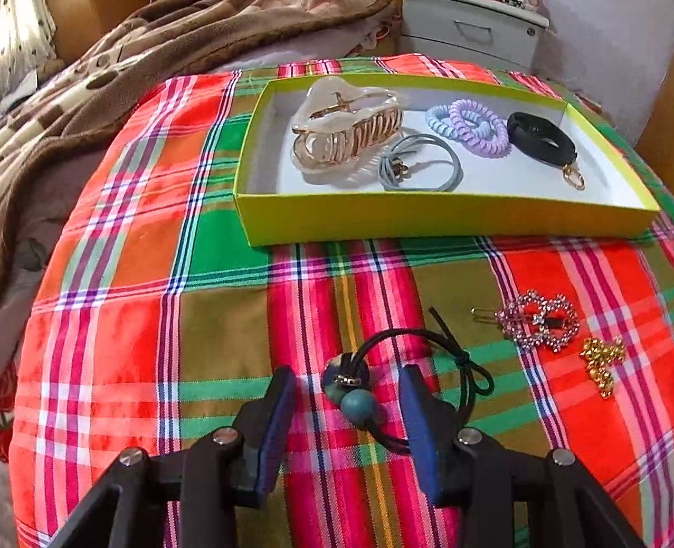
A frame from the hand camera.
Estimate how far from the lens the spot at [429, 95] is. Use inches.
about 9 in
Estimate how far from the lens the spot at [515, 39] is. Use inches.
about 23 in
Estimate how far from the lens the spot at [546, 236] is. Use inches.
about 6 in
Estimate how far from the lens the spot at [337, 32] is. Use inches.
about 21 in
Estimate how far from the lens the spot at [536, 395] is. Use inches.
about 5 in
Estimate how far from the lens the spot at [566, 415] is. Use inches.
about 4 in
